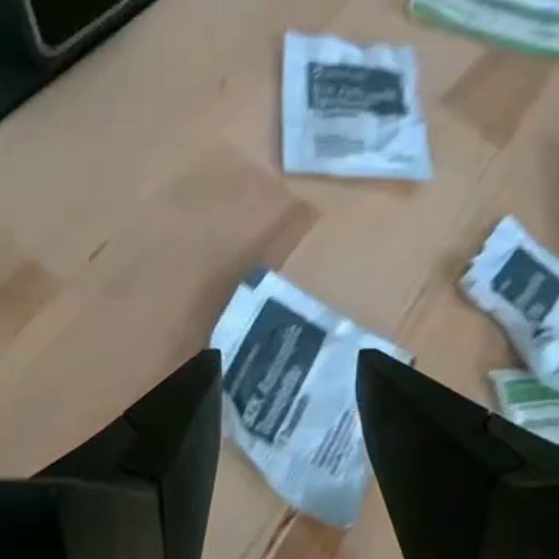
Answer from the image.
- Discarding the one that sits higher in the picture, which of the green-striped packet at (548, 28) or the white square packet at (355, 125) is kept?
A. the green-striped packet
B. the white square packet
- B
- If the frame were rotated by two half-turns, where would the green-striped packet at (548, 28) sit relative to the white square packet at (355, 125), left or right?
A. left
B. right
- B
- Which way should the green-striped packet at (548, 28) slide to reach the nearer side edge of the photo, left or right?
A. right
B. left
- A
